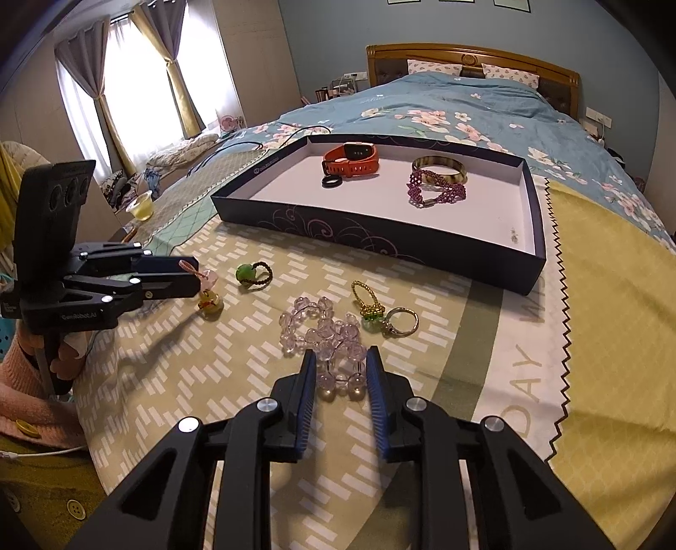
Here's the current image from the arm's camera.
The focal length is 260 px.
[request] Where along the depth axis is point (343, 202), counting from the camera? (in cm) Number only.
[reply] 23.6
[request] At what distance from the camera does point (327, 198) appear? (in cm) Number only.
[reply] 24.7
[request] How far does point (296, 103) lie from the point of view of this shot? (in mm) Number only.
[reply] 2328
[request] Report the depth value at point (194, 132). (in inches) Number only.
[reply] 73.3
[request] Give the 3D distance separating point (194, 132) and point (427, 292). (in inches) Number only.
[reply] 107.2
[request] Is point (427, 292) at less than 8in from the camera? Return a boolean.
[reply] True
